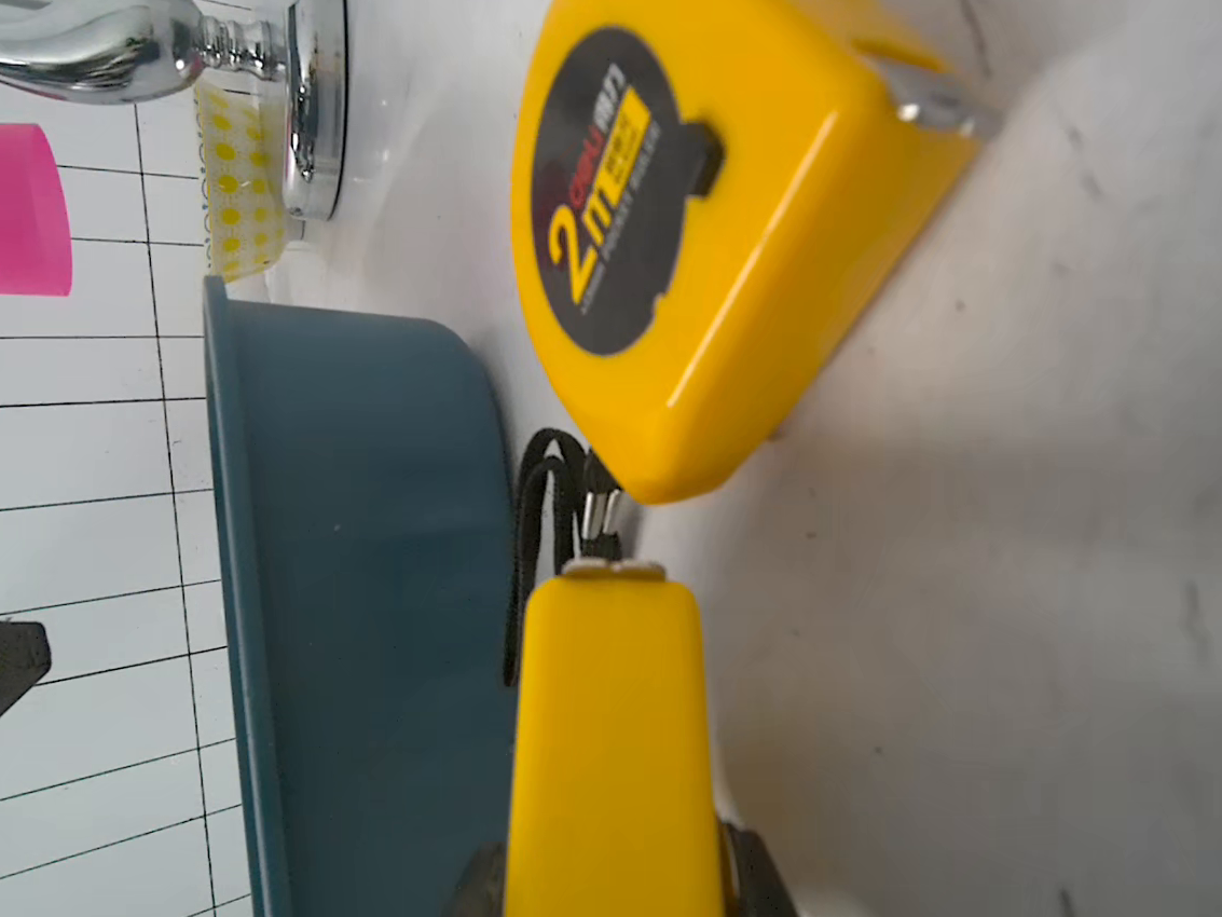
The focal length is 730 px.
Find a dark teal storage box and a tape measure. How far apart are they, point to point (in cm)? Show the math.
Dark teal storage box: at (359, 450), depth ≈ 16.2 cm
Tape measure: at (747, 135), depth ≈ 6.8 cm
Gap in the image plane ≈ 7.4 cm
Depth gap = 16.2 - 6.8 = 9.4 cm
Total distance = √(gap in the image plane² + depth gap²) = √(7.4² + 9.4²) = 12.0 cm
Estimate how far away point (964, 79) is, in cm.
7.2
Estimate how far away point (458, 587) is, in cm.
17.1
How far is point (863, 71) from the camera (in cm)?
6.0
